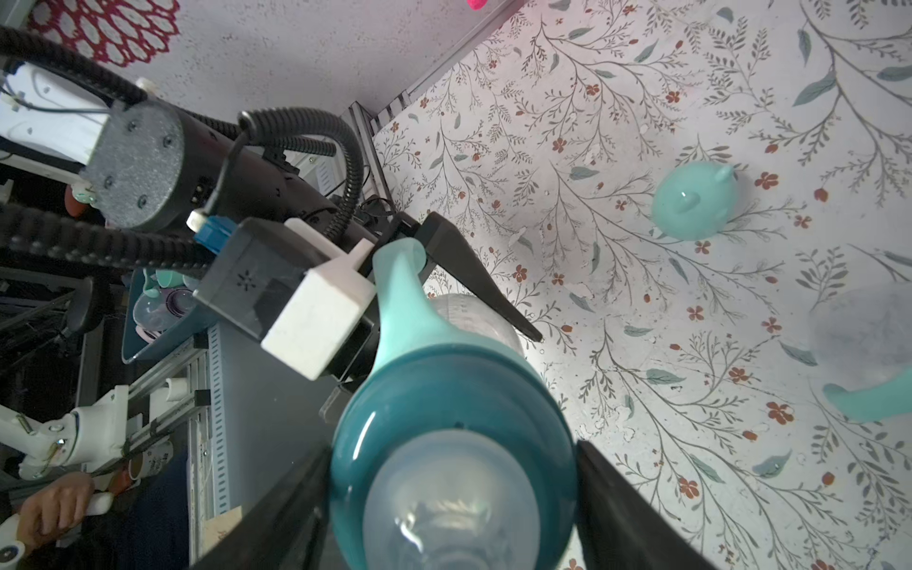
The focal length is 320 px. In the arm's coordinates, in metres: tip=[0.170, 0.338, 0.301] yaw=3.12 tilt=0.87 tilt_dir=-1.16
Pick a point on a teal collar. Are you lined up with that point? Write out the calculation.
Teal collar: pixel (444, 390)
Spot straight below the gripper: (454, 461)
Offset right in the picture ≈ 0.010 m, ignoring height (the point only appears left of the landing spot because of the viewpoint)
Offset up in the picture ≈ 0.018 m
Picture right, in the arm's axes = (cos(yaw), sin(yaw)) = (cos(3.12), sin(3.12)) = (-1.000, 0.022)
Picture up, in the arm's axes = (-sin(yaw), cos(yaw)) = (-0.022, -1.000)
Move = offset right · picture right + offset up · picture up = 0.010 · (-1.000, 0.022) + 0.018 · (-0.022, -1.000) = (-0.010, -0.018) m
Goal = tip + move = (0.170, 0.338) + (-0.010, -0.018) = (0.160, 0.320) m
Distance to move = √((-0.010)² + (-0.018)²) = 0.021 m
Lined up (within 0.02 m)? 0.021 ≥ 0.02, so no
